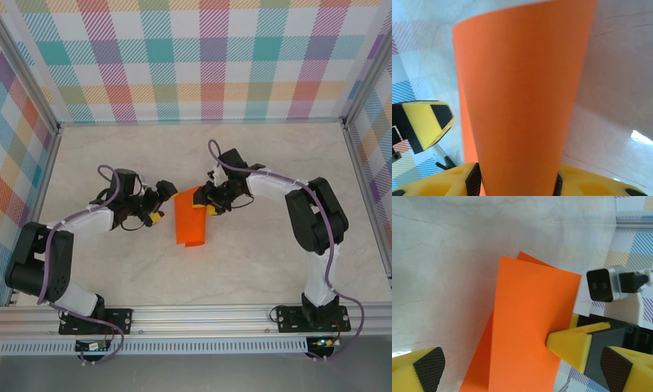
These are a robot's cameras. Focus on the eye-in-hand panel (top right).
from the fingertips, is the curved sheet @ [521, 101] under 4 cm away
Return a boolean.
false

